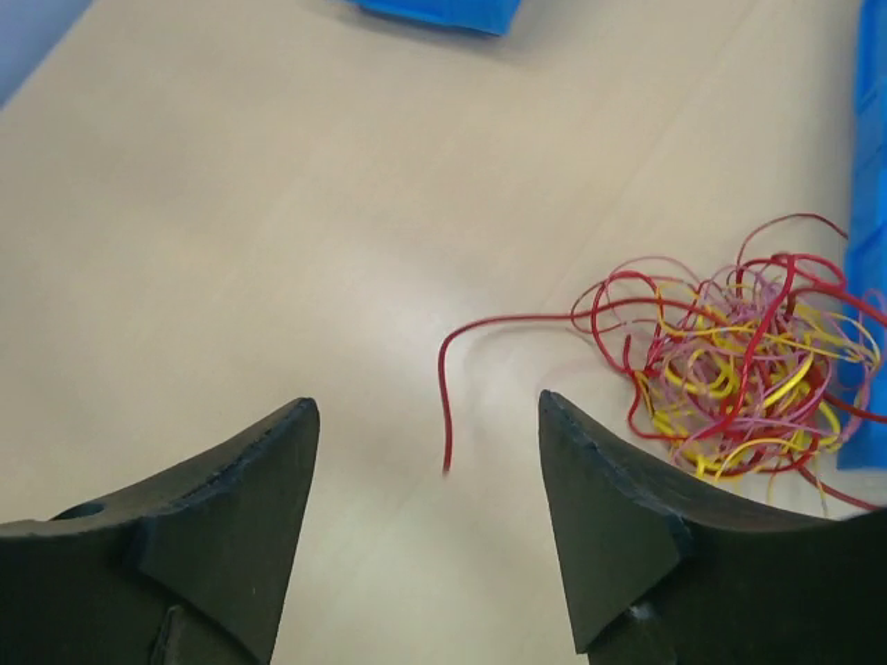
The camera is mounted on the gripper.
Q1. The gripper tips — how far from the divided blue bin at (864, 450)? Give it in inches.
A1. 8 in

